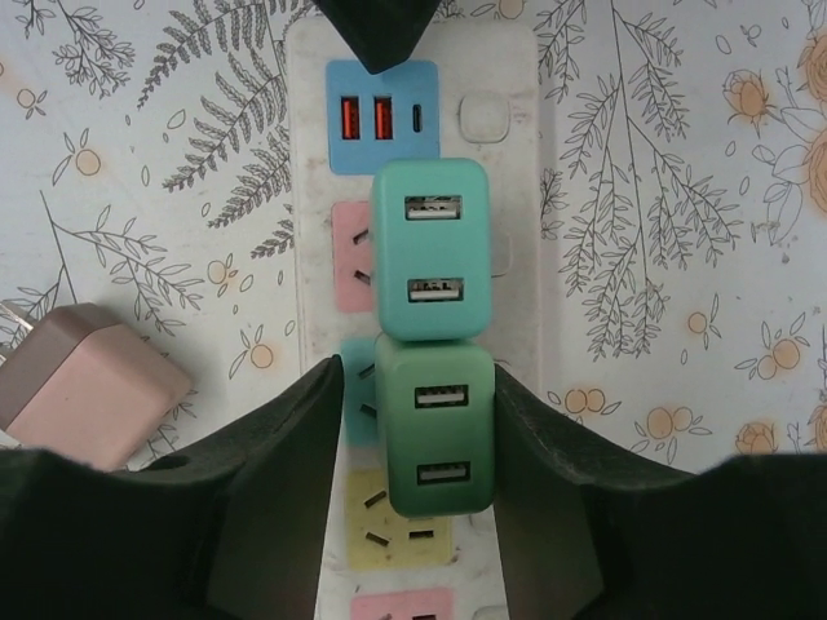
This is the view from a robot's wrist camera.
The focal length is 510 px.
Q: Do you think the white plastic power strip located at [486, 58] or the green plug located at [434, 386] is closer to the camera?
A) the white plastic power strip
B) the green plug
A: B
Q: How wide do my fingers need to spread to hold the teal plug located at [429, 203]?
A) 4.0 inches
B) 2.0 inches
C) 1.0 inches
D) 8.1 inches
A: C
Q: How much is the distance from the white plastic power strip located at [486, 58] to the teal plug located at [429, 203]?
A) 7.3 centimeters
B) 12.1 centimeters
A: A
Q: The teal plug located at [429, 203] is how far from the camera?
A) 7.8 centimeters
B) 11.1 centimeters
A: B
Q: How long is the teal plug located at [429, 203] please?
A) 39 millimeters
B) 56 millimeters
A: A
